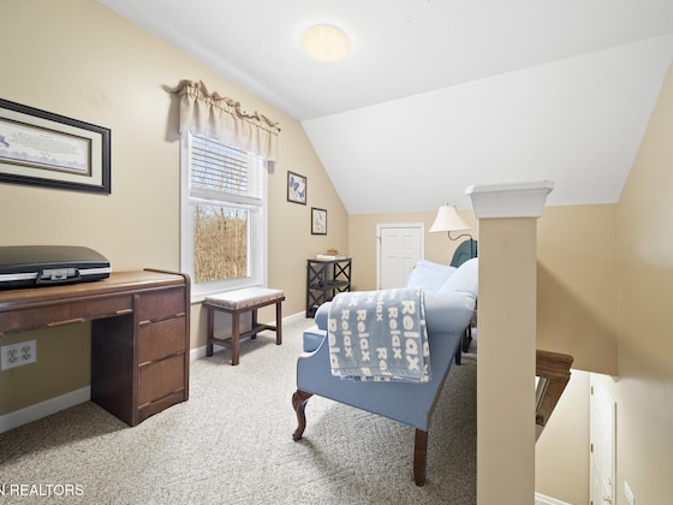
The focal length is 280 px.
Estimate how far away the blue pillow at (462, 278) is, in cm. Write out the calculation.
Edge pixels: (474, 257), (474, 298)
True size ≈ 22.8 cm
Size in pixels = 298 - 257 = 41 px
Distance from the camera = focal length × true size / size in pixels = 280 × 22.8 / 41 = 155.7 cm
